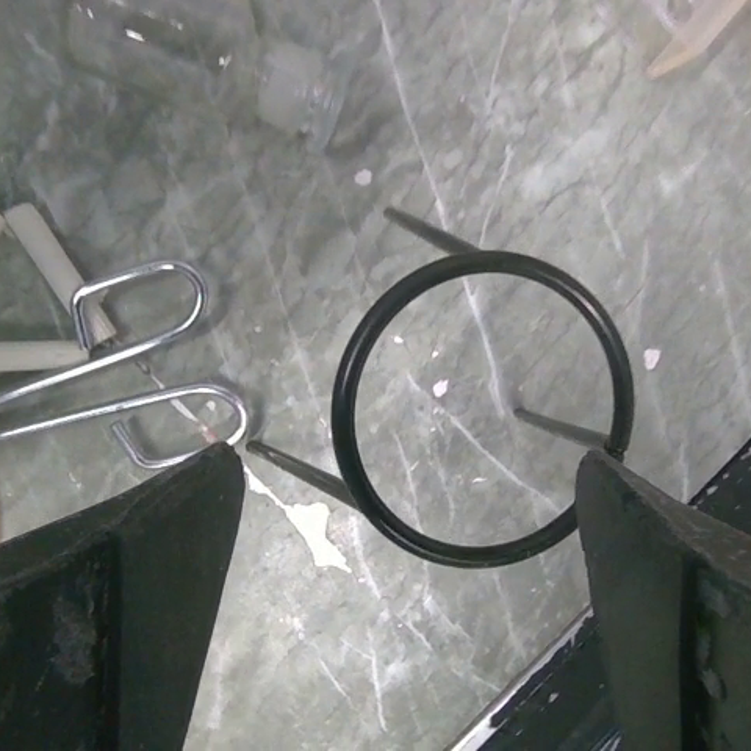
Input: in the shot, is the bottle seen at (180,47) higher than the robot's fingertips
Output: yes
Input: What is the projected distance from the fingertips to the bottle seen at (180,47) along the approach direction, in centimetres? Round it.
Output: 18 centimeters
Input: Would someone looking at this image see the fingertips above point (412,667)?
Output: yes
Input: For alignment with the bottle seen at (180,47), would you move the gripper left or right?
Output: left
